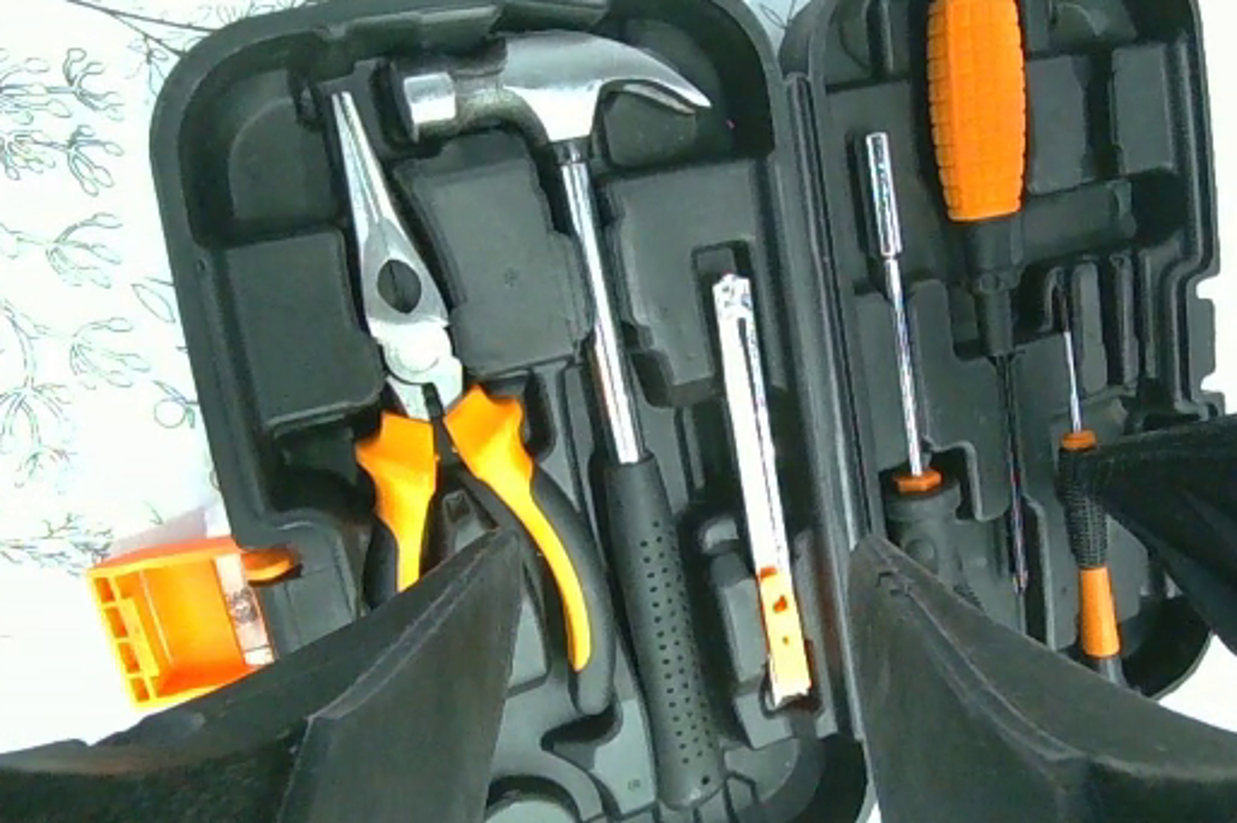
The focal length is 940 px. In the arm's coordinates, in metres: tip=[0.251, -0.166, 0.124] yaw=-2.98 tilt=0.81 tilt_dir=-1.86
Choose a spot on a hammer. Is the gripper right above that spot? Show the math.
Hammer: at (578, 208)
Spot straight below the gripper: (533, 456)
Error right in the picture ≈ 0.013 m
Error up in the picture ≈ 0.060 m
Picture right, in the arm's axes = (cos(yaw), sin(yaw)) = (cos(-2.98), sin(-2.98)) = (-0.987, -0.161)
Picture up, in the arm's axes = (-sin(yaw), cos(yaw)) = (0.161, -0.987)
Move = error right · picture right + error up · picture up = 0.013 · (-0.987, -0.161) + 0.060 · (0.161, -0.987) = (-0.003, -0.061) m
New position = tip + move = (0.251, -0.166) + (-0.003, -0.061) = (0.248, -0.227) m
Distance to move = √((-0.003)² + (-0.061)²) = 0.061 m
Lined up (within 0.02 m)? 0.061 ≥ 0.02, so no
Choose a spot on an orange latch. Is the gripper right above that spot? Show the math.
Orange latch: at (169, 629)
Spot straight below the gripper: (533, 456)
Error right in the picture ≈ -0.082 m
Error up in the picture ≈ -0.038 m
Picture right, in the arm's axes = (cos(yaw), sin(yaw)) = (cos(-2.98), sin(-2.98)) = (-0.987, -0.161)
Picture up, in the arm's axes = (-sin(yaw), cos(yaw)) = (0.161, -0.987)
Move = error right · picture right + error up · picture up = -0.082 · (-0.987, -0.161) + (-0.038) · (0.161, -0.987) = (0.075, 0.051) m
New position = tip + move = (0.251, -0.166) + (0.075, 0.051) = (0.326, -0.115) m
Distance to move = √(0.075² + 0.051²) = 0.091 m
Lined up (within 0.02 m)? 0.091 ≥ 0.02, so no
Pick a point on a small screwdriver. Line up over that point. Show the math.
Small screwdriver: at (1091, 581)
Spot straight below the gripper: (533, 456)
Error right in the picture ≈ 0.188 m
Error up in the picture ≈ -0.056 m
Picture right, in the arm's axes = (cos(yaw), sin(yaw)) = (cos(-2.98), sin(-2.98)) = (-0.987, -0.161)
Picture up, in the arm's axes = (-sin(yaw), cos(yaw)) = (0.161, -0.987)
Move = error right · picture right + error up · picture up = 0.188 · (-0.987, -0.161) + (-0.056) · (0.161, -0.987) = (-0.195, 0.025) m
New position = tip + move = (0.251, -0.166) + (-0.195, 0.025) = (0.056, -0.141) m
Distance to move = √((-0.195)² + 0.025²) = 0.197 m
Lined up already (within 0.02 m)? 0.197 ≥ 0.02, so no
